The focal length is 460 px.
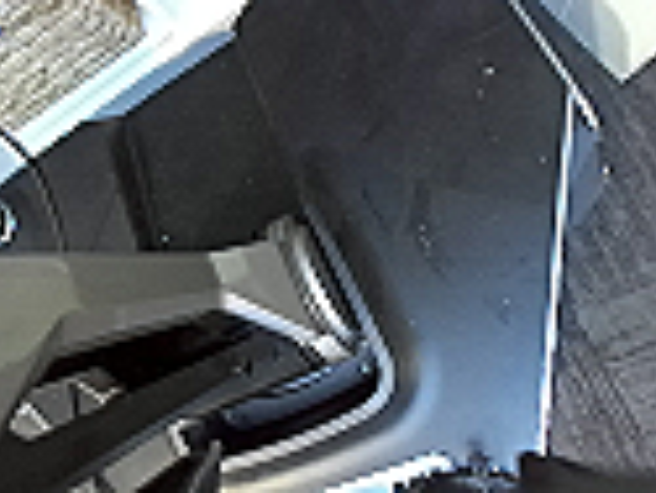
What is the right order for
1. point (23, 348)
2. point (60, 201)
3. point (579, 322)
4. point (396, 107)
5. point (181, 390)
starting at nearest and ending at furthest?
point (23, 348) < point (181, 390) < point (396, 107) < point (60, 201) < point (579, 322)

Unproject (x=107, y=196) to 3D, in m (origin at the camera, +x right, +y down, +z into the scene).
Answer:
(-0.249, -0.057, 0.500)

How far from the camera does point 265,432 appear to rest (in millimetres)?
433

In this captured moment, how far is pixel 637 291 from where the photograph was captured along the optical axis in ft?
2.121

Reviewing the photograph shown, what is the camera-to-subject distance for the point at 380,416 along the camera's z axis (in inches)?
15.26

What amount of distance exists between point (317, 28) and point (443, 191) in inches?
8.16

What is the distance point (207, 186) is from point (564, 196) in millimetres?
343

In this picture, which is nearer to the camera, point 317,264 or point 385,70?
point 317,264

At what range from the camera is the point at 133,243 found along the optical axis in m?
0.480

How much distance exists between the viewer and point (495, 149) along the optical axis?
1.291ft

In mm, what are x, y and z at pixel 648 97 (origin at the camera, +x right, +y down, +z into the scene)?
(426, -200, 645)

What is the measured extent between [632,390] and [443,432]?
0.422 meters

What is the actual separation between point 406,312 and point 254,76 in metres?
0.281

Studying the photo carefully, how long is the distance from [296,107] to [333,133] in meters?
0.049

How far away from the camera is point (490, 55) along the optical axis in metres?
0.404

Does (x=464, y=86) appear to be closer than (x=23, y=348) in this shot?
No

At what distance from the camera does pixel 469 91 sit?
0.405 m

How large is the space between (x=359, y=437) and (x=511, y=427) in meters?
0.120

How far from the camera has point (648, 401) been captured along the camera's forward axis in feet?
2.116

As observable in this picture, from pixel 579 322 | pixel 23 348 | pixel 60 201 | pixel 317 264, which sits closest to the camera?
pixel 23 348

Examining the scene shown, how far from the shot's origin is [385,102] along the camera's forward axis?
16.70 inches

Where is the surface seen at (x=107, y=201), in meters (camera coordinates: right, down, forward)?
(-0.249, -0.051, 0.499)

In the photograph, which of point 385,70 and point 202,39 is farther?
point 202,39
